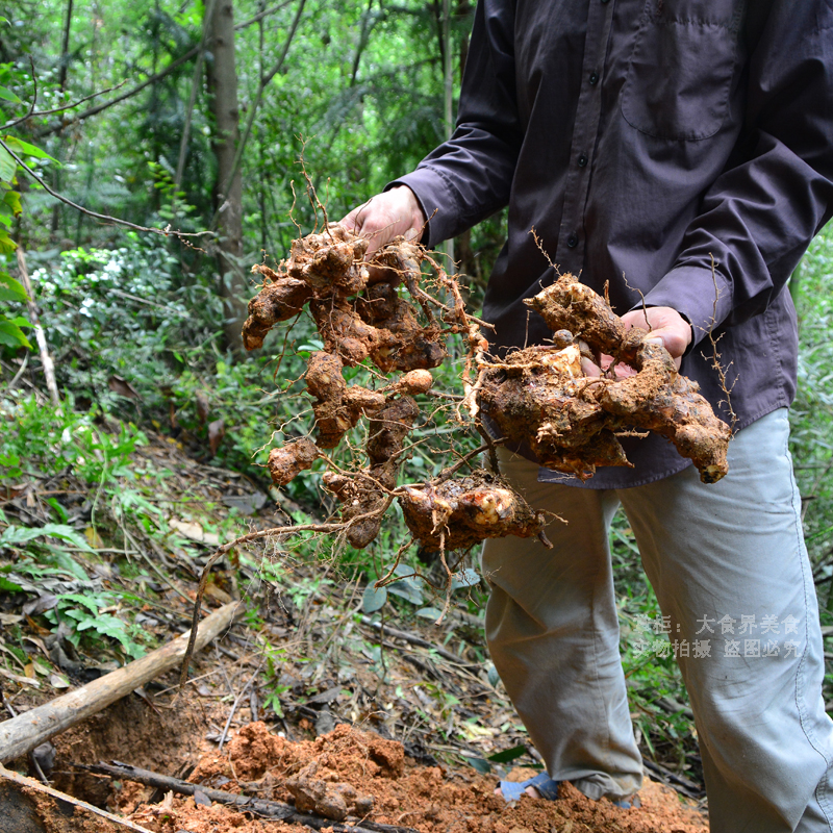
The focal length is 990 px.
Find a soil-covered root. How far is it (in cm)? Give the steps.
Position in the image: (597, 403)
Opposite edges: (484, 363), (728, 443)
Size in pixels = √((728 − 484)² + (443 − 363)²) = 257 px
True size ≈ 34.6 cm
Distance = focal length × true size ÷ size in pixels = 990 × 34.6 ÷ 257 = 133.3 cm
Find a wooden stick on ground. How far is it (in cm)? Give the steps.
Position in the image: (39, 331)
Opposite edges: (18, 246), (57, 406)
Size in pixels = √((57 − 18)² + (406 − 246)²) = 165 px
True size ≈ 40.0 cm
Distance = focal length × true size ÷ size in pixels = 990 × 40.0 ÷ 165 = 240.0 cm
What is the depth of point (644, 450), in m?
1.435
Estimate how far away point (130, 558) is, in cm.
215.5
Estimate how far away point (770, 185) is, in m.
1.354
